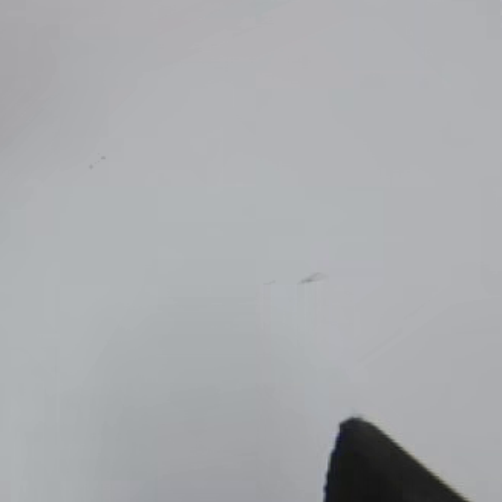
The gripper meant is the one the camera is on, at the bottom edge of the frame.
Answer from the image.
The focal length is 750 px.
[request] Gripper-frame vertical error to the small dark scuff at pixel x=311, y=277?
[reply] The gripper's vertical error to the small dark scuff at pixel x=311, y=277, expressed in its own frame, is 67 mm down.
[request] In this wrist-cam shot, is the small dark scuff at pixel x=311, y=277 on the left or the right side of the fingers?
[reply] The lateral correction needed for the small dark scuff at pixel x=311, y=277 is to the right.
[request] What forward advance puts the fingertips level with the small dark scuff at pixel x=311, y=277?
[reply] Depth-wise, along the approach, the small dark scuff at pixel x=311, y=277 lies in front of the fingers by 274 mm.
